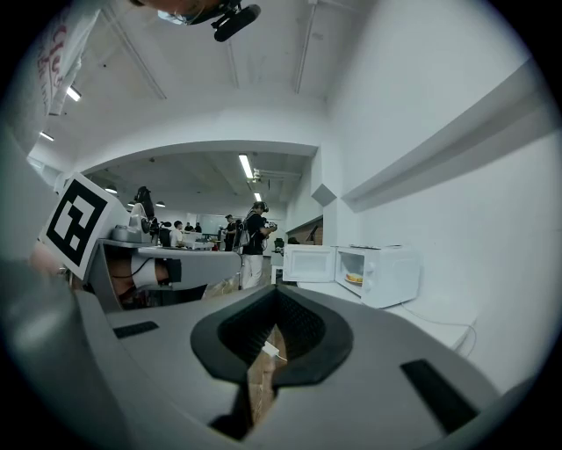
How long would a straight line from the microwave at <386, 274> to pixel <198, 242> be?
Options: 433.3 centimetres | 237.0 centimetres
433.3 centimetres
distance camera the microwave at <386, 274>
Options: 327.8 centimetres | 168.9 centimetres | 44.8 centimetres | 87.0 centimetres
44.8 centimetres
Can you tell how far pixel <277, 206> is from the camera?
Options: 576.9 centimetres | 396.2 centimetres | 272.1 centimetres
576.9 centimetres
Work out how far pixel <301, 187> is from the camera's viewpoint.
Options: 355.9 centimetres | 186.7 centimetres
355.9 centimetres
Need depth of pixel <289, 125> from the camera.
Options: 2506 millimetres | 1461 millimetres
1461 millimetres
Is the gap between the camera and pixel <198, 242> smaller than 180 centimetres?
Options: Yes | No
No
